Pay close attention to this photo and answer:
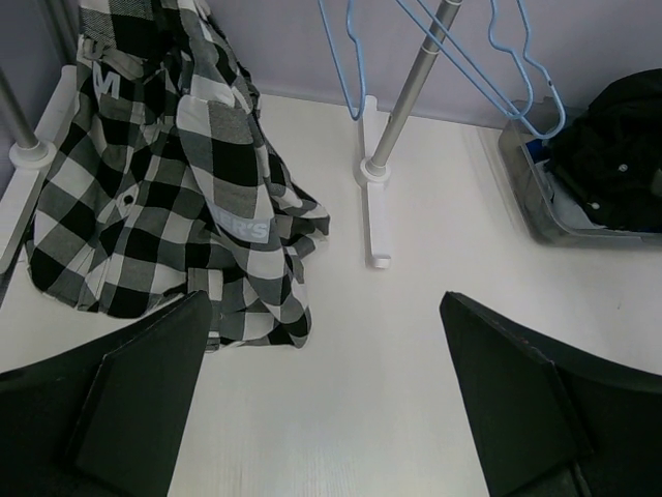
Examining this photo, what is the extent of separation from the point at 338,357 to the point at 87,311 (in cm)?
31.9

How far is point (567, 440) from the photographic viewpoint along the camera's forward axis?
0.07m

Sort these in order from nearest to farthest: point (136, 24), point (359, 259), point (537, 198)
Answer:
point (136, 24), point (359, 259), point (537, 198)

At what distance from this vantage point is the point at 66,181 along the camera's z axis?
51.0cm

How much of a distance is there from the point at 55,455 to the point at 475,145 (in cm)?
86.9

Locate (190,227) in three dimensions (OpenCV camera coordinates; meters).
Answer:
(-0.196, -0.035, 0.557)

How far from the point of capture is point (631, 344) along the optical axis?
663 mm

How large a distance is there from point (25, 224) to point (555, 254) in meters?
0.83

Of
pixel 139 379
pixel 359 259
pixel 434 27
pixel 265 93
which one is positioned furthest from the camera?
pixel 265 93

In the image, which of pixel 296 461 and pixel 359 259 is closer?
pixel 296 461

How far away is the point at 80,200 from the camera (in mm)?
514

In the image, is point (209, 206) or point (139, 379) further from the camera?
point (209, 206)

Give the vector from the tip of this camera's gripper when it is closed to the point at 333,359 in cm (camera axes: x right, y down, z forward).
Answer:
(0.3, 12.2, 38.3)

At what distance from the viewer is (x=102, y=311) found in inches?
19.23

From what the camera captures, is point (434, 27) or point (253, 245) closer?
point (253, 245)

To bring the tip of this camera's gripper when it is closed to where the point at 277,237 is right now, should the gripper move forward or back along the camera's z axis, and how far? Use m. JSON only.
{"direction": "forward", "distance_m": 0.230}

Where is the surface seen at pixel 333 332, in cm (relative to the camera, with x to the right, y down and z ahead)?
(0.1, 11.0, 55.0)

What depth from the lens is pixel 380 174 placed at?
2.228ft

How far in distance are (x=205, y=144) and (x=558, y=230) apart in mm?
598

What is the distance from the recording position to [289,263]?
0.49m

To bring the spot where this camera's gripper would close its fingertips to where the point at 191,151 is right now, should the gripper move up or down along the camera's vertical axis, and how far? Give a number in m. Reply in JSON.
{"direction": "up", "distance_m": 0.097}

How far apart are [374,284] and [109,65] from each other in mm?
442

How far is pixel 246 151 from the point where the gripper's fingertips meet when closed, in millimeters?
197

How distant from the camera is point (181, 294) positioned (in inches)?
20.31

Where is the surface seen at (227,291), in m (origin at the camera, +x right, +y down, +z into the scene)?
(-0.135, 0.050, 0.514)

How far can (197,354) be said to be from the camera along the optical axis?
135 mm

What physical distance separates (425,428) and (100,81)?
591 millimetres
